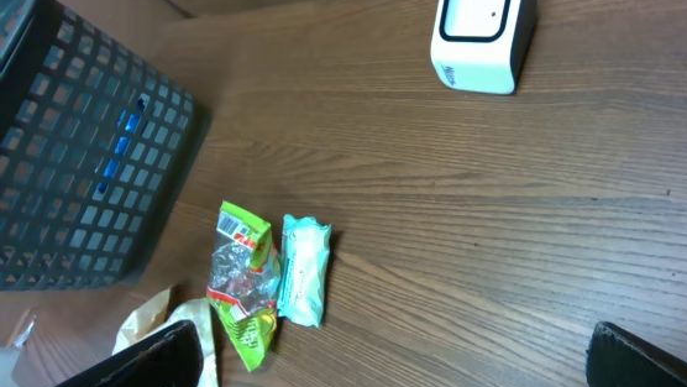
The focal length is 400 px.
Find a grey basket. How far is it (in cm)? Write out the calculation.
Position in the image: (103, 135)
Edges: (103, 32), (103, 286)
Apparent size = 286 - 32 = 254 px
Physical size ≈ 37.3 cm
Distance from the camera = focal length * physical size / apparent size = 400 * 37.3 / 254 = 58.7 cm
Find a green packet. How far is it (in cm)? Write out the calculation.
Position in the image: (245, 263)
Edges: (238, 352), (249, 212)
Apparent size = sqrt((249 - 238)^2 + (352 - 212)^2) = 140 px
Physical size ≈ 16.9 cm
Distance from the camera = focal length * physical size / apparent size = 400 * 16.9 / 140 = 48.3 cm
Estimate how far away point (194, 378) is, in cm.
9.4
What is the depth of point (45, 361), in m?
0.741
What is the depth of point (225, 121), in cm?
68.0
